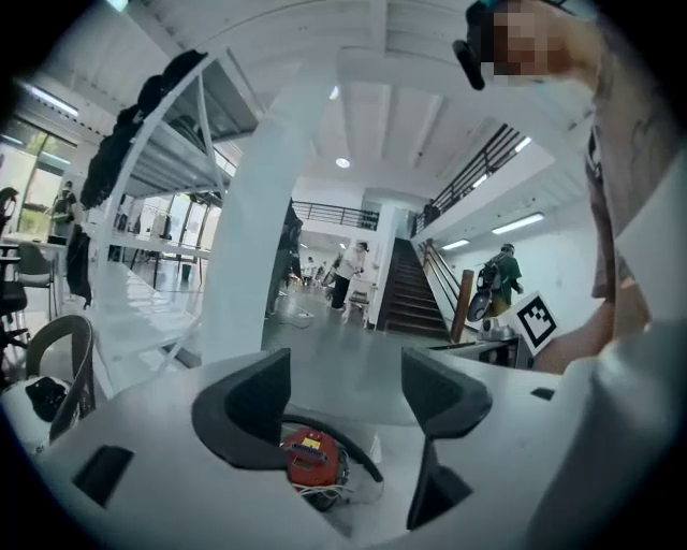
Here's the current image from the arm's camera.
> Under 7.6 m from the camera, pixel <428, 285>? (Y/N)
Y
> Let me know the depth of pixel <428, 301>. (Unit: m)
3.23
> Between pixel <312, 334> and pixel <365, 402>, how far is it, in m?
1.08
